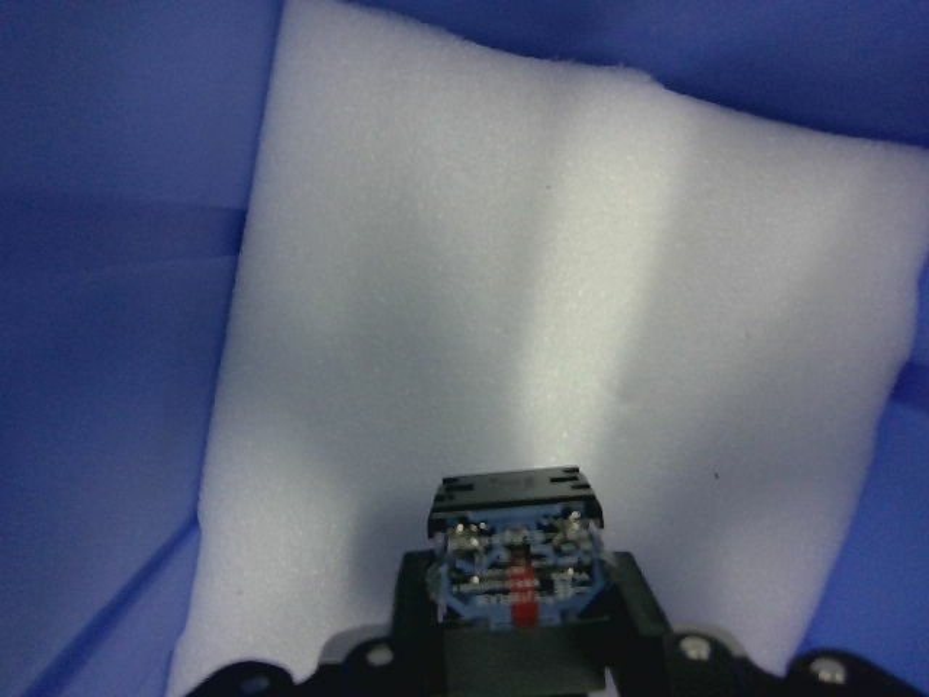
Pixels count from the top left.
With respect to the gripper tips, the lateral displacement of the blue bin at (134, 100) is 6.4 cm to the left.
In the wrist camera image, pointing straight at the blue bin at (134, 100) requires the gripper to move up.
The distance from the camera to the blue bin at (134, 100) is 10.7 cm.
